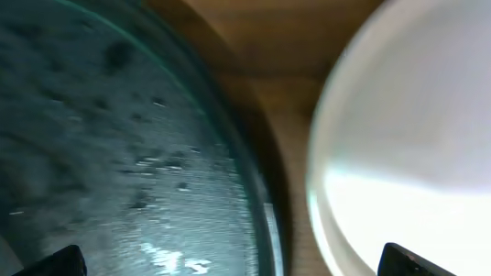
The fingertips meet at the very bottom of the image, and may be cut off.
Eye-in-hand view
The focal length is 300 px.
What planar nudge makes the fingers point straight at the white plate at (420, 154), in cm? Number only. Positive means right and up.
9.8, 1.2
The white plate at (420, 154) — depth, in cm? Number only.
14.9
